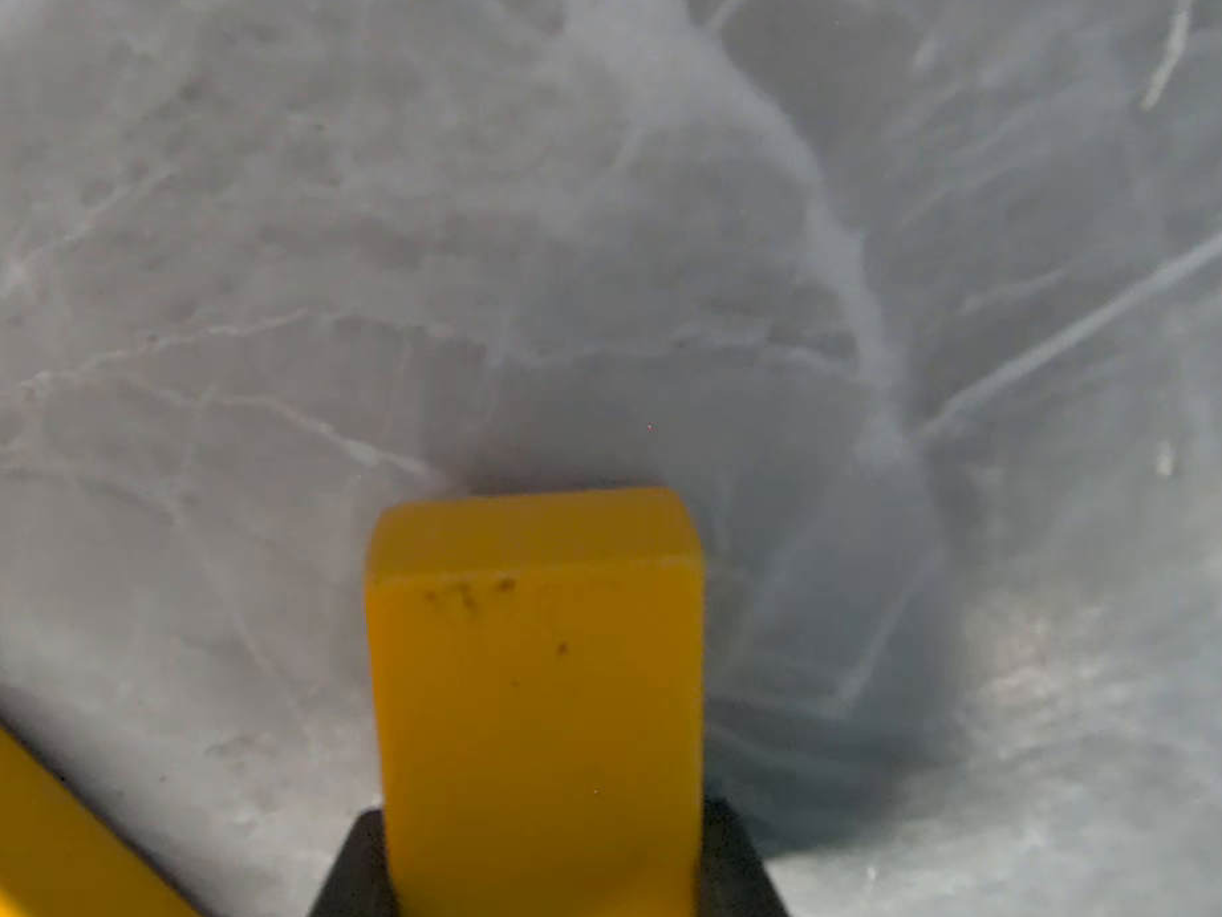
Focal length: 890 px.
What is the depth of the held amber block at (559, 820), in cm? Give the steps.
True span ≈ 2.9 cm
Endpoints: (385, 834), (702, 809)
Apparent span = √((702 - 385)² + (834 - 809)²) = 318 px
Distance = focal length · true span / apparent span = 890 · 2.9 / 318 = 8.1 cm
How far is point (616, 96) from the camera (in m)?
0.082
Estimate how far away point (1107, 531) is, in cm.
8.2
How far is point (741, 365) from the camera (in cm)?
8.6
